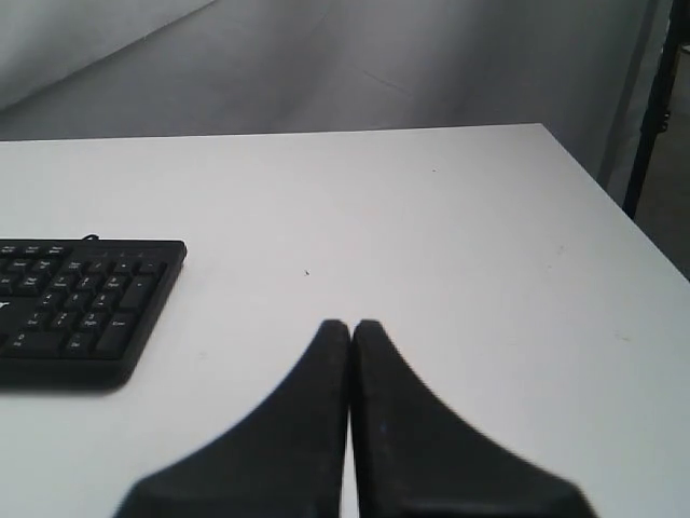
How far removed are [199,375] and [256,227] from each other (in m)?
0.171

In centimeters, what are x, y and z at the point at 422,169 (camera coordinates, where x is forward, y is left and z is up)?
(55.6, -8.1, 7.0)

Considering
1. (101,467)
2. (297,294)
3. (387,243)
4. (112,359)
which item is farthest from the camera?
(387,243)

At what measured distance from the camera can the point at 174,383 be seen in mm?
322

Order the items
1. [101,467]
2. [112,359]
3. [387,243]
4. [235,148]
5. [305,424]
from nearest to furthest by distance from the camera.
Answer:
[305,424]
[101,467]
[112,359]
[387,243]
[235,148]

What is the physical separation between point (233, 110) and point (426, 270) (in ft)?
1.893

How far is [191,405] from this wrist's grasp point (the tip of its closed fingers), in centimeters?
21.9

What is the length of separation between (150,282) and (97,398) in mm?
88

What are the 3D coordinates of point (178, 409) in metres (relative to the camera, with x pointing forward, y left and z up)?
(0.306, 0.095, -0.099)

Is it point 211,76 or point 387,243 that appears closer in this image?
point 387,243

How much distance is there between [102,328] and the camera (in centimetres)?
33.9

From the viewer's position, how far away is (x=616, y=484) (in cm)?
26.6

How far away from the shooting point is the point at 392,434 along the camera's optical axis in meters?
0.070

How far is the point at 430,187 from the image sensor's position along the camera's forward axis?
0.524m

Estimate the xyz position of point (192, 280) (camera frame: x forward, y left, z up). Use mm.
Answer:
(407, 116, -33)

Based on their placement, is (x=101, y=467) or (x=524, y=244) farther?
(x=524, y=244)

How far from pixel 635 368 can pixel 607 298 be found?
0.218 feet

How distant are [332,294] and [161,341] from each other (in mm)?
122

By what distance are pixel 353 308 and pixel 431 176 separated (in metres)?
0.218

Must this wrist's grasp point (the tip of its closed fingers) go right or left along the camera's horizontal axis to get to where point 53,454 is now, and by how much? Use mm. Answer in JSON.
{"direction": "left", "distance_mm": 155}

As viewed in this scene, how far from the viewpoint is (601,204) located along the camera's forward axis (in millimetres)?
491

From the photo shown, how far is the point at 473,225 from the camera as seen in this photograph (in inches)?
18.31

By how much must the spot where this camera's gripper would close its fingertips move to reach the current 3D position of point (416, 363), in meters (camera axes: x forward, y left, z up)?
(0.213, -0.043, -0.045)

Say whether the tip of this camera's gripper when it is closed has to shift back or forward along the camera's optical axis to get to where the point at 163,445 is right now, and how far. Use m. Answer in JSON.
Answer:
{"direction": "forward", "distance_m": 0.167}

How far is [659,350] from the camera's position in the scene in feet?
1.116

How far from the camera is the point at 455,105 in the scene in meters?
0.880

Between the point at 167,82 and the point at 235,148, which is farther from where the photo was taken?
the point at 167,82
